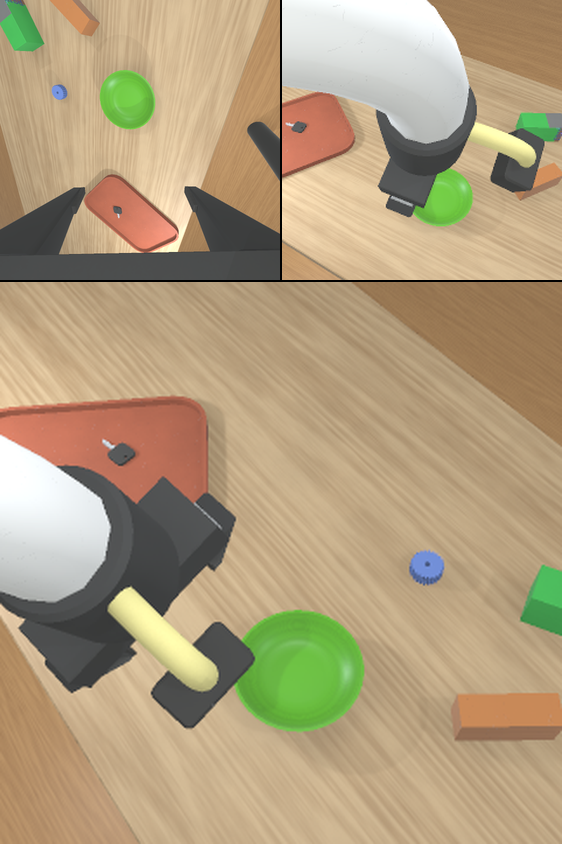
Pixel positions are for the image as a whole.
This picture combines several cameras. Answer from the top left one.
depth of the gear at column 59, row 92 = 41.8 cm
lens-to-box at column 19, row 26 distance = 34.4 cm
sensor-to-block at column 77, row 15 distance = 31.2 cm
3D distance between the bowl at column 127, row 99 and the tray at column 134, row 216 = 36.3 cm
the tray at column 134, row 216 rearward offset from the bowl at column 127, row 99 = 15.3 cm
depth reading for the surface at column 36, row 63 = 42.1 cm
